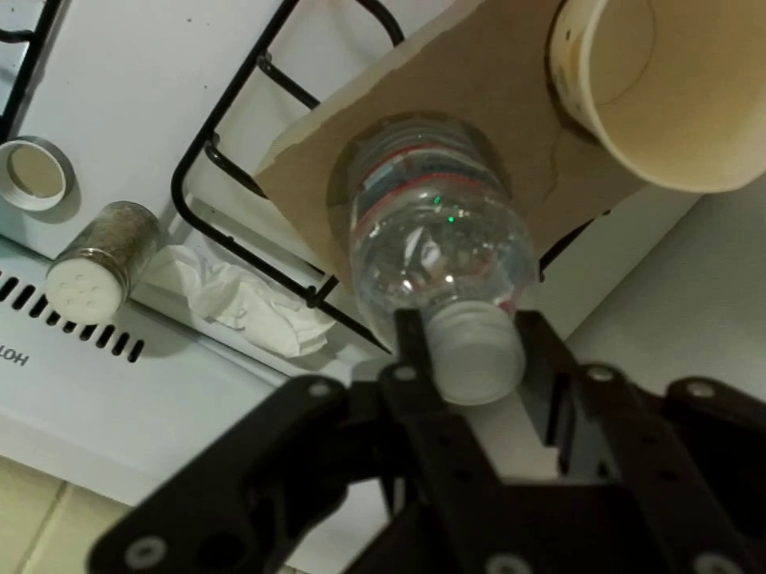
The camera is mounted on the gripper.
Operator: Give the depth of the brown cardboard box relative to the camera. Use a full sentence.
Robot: The range from the camera to the brown cardboard box is 0.238 meters.
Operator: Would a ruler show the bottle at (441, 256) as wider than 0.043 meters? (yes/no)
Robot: yes
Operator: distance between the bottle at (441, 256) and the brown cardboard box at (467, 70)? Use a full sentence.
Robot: The actual distance between the bottle at (441, 256) and the brown cardboard box at (467, 70) is close to 0.100 meters.
